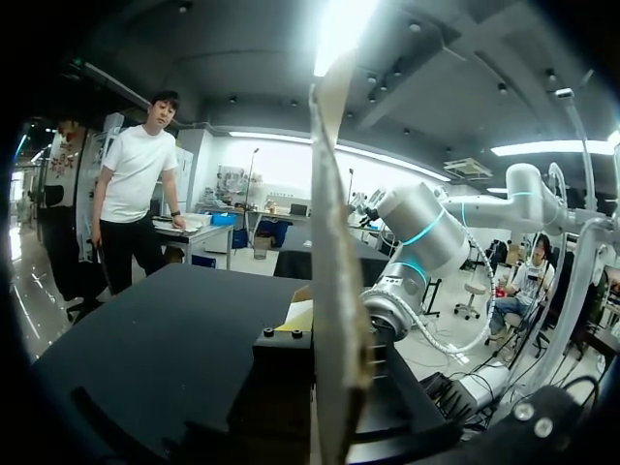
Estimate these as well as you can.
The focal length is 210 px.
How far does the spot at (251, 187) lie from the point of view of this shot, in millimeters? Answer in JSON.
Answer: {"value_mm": 4462}
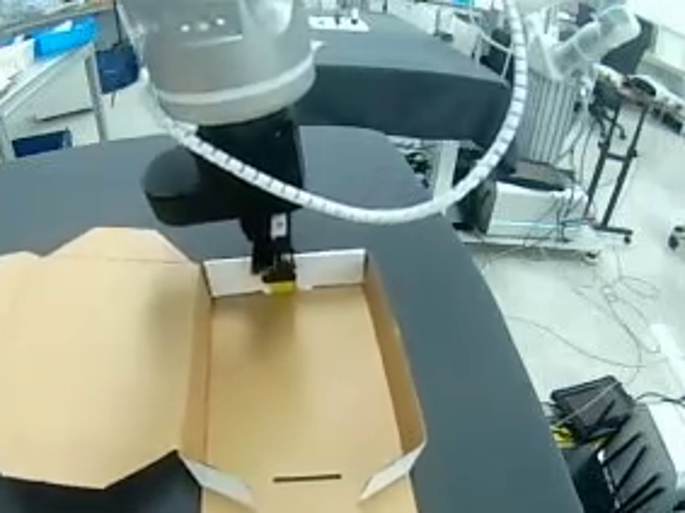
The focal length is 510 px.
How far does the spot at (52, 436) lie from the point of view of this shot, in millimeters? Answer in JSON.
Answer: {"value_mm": 249}
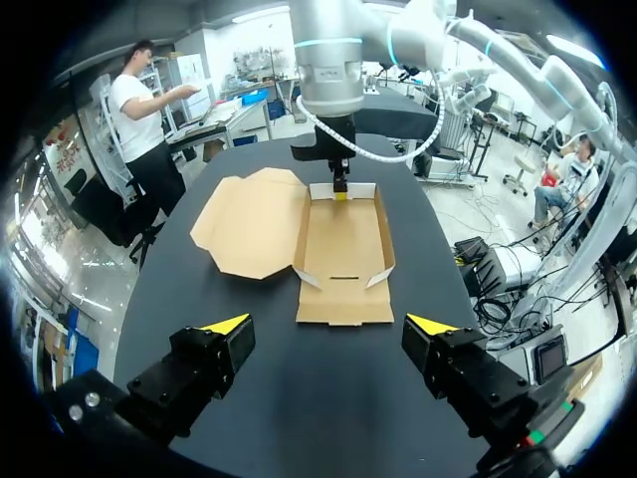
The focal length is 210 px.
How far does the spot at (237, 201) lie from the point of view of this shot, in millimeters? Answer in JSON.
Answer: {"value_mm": 364}
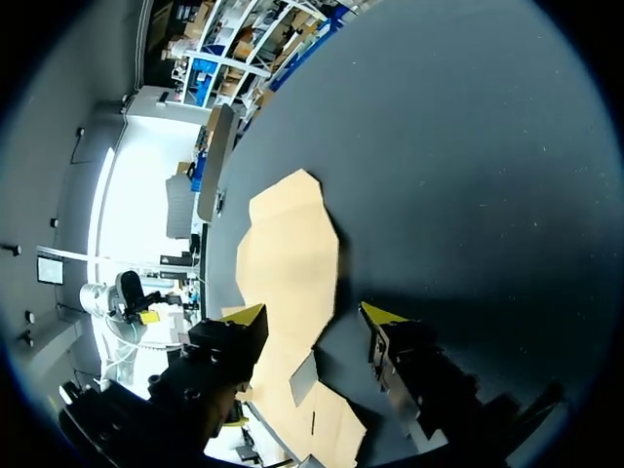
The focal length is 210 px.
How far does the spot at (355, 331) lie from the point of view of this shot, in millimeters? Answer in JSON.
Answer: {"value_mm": 140}
